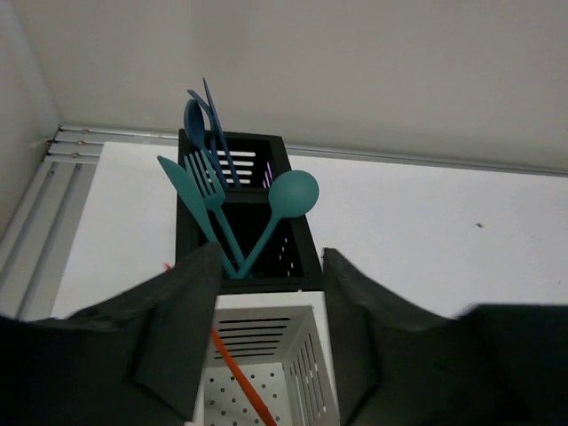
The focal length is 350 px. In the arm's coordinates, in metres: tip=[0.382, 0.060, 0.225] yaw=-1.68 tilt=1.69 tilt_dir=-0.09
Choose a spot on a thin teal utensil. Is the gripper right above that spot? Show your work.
Thin teal utensil: pixel (184, 184)
Going straight down, the gripper lands at: (236, 372)
Error right in the picture ~ -0.056 m
Error up in the picture ~ 0.100 m
Picture right, in the arm's axes = (cos(yaw), sin(yaw)) = (cos(-1.68), sin(-1.68)) = (-0.109, -0.994)
Picture up, in the arm's axes = (-sin(yaw), cos(yaw)) = (0.994, -0.109)
Move = error right * picture right + error up * picture up = -0.056 * (-0.109, -0.994) + 0.100 * (0.994, -0.109) = (0.106, 0.045) m
Goal = tip + move = (0.382, 0.060) + (0.106, 0.045) = (0.488, 0.105) m
Length of the move = sqrt(0.106**2 + 0.045**2) = 0.115 m
Lined up (within 0.02 m)? 0.115 >= 0.02, so no
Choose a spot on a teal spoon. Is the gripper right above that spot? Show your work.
Teal spoon: pixel (295, 191)
Going straight down, the gripper lands at: (236, 372)
Error right in the picture ~ 0.028 m
Error up in the picture ~ 0.126 m
Picture right, in the arm's axes = (cos(yaw), sin(yaw)) = (cos(-1.68), sin(-1.68)) = (-0.109, -0.994)
Picture up, in the arm's axes = (-sin(yaw), cos(yaw)) = (0.994, -0.109)
Move = error right * picture right + error up * picture up = 0.028 * (-0.109, -0.994) + 0.126 * (0.994, -0.109) = (0.122, -0.042) m
Goal = tip + move = (0.382, 0.060) + (0.122, -0.042) = (0.504, 0.018) m
Length of the move = sqrt(0.122**2 + (-0.042)**2) = 0.129 m
Lined up (within 0.02 m)? 0.129 >= 0.02, so no
